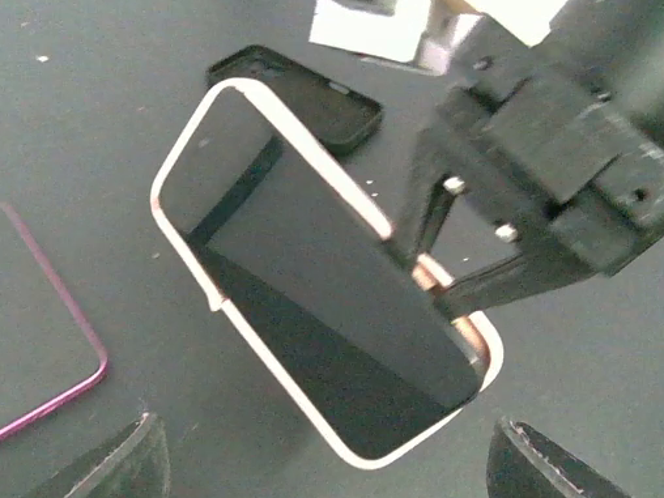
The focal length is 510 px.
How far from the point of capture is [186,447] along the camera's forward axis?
25.1 centimetres

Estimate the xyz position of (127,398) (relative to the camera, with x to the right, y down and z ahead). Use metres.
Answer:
(-0.107, 0.078, 0.264)

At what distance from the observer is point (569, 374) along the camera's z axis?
309mm

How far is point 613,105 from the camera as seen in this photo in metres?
0.13

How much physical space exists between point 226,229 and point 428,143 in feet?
0.30

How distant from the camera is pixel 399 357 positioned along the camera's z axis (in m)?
0.18

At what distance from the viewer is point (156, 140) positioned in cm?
39.5

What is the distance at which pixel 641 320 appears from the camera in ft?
1.12

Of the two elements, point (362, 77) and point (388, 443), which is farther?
point (362, 77)

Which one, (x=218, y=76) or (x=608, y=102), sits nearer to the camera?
(x=608, y=102)

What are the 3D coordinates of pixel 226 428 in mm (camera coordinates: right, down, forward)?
(-54, 93, 260)

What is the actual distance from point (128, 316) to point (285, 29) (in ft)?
1.18

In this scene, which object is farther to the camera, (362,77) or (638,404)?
(362,77)

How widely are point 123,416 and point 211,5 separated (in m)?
0.44

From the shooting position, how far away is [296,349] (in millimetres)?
204

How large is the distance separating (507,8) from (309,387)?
0.487 feet

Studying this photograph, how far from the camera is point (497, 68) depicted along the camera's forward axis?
0.12m

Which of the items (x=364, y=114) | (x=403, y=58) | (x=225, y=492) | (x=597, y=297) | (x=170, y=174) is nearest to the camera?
(x=403, y=58)

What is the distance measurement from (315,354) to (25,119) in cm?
33.0

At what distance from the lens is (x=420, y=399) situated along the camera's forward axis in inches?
7.15

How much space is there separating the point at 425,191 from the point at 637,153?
0.207 feet

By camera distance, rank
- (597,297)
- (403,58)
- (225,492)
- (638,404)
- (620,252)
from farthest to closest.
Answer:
(597,297) > (638,404) > (225,492) > (403,58) > (620,252)

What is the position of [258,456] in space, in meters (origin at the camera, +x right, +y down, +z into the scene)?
(-0.037, 0.105, 0.253)
